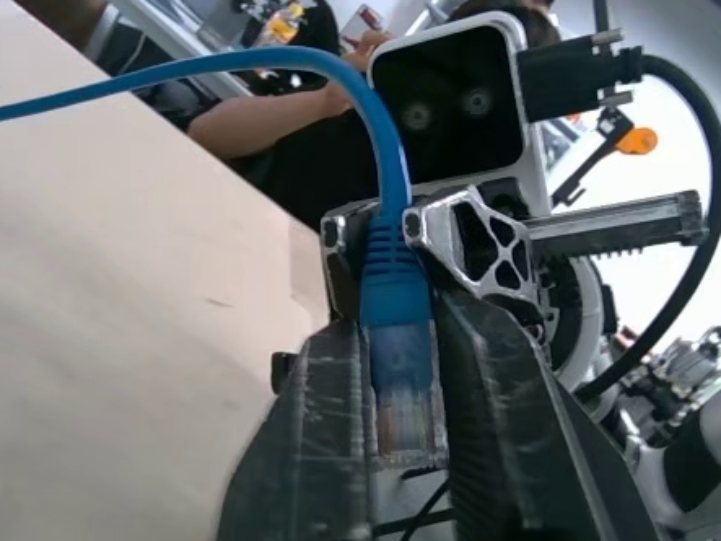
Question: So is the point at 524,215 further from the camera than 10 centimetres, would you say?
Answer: yes

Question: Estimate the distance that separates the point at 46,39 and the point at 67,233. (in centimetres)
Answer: It's about 33.1 centimetres.

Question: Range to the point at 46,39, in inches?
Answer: I'd estimate 23.0 inches.

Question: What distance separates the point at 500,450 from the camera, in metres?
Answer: Its depth is about 0.064 metres.

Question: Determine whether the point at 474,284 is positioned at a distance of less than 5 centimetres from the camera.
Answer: no

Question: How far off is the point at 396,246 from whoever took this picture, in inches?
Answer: Estimated at 4.0 inches.

